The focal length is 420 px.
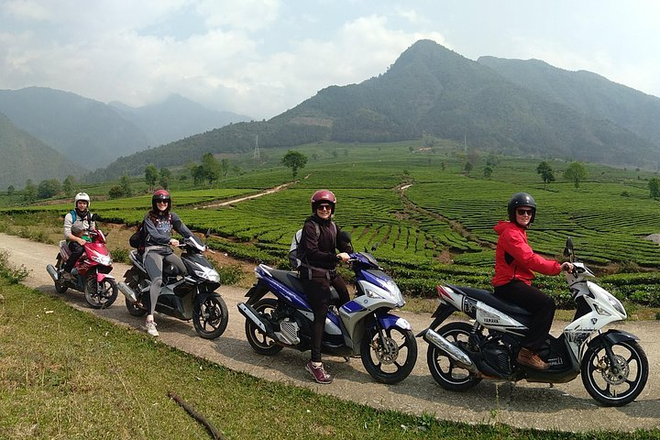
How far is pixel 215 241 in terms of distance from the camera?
821 inches

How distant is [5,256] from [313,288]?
11437 mm

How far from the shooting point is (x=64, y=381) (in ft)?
14.1

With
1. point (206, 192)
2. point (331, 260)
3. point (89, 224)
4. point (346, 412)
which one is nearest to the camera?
point (346, 412)

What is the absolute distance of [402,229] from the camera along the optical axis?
34250mm

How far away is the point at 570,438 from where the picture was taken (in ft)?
13.3

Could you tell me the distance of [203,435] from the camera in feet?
12.6

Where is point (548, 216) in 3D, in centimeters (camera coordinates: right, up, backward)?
(2094, 31, -4059)

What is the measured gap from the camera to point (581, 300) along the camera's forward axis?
4.86 m

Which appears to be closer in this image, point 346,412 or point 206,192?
point 346,412

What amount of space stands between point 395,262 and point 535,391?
1293 cm

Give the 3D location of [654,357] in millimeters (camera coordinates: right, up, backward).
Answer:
(4662, -1985, -6098)

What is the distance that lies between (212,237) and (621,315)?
20.9m

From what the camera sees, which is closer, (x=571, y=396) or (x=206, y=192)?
(x=571, y=396)

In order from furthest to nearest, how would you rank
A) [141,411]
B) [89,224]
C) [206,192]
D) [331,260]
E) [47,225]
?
[206,192] → [47,225] → [89,224] → [331,260] → [141,411]

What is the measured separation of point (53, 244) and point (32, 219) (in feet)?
41.7

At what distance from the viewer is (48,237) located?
18.0m

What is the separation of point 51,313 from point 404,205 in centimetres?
4565

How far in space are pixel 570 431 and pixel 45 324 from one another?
24.1ft

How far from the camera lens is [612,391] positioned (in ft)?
15.6

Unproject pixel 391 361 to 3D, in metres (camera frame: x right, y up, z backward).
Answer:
(0.77, -1.76, -5.25)

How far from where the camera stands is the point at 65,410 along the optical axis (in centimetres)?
360

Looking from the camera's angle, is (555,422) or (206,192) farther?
(206,192)
